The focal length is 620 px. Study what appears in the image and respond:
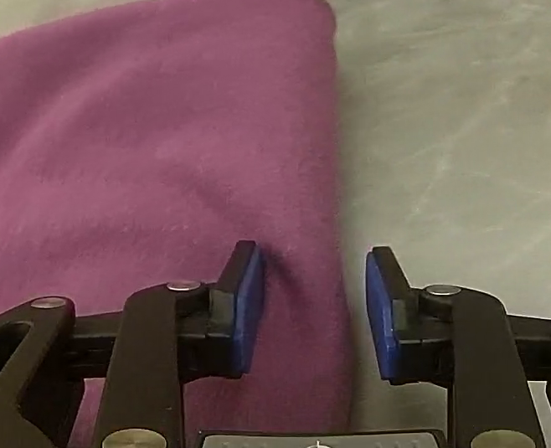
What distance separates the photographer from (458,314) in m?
0.092

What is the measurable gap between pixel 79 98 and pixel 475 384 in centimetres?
16.1

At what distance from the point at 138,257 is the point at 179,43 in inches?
2.99

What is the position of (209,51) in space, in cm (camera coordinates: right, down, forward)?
(-2.1, -5.4, 19.1)

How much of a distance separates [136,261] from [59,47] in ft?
0.304

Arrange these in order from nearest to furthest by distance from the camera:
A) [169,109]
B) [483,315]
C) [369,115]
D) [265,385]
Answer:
1. [483,315]
2. [265,385]
3. [169,109]
4. [369,115]

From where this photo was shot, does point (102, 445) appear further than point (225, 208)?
No

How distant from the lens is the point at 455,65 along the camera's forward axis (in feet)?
0.732

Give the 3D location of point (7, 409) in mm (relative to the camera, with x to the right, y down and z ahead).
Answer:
(-32, 23, 67)

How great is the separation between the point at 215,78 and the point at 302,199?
0.054 metres

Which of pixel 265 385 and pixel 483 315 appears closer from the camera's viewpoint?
pixel 483 315

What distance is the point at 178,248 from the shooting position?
15.7 cm

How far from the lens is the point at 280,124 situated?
17.1 centimetres

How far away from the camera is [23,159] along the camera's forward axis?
0.651 ft

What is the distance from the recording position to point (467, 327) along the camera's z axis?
0.287 feet

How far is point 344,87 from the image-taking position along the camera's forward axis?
0.234 meters

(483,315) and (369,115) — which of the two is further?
(369,115)

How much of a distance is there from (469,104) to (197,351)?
6.00 inches

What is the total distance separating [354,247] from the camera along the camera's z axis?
185 millimetres

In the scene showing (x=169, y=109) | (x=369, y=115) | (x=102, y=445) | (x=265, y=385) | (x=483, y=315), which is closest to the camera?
(x=102, y=445)

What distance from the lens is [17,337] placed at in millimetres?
90

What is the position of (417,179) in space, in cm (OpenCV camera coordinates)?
(4.6, -1.4, 19.7)

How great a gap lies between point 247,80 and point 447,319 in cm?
11.0
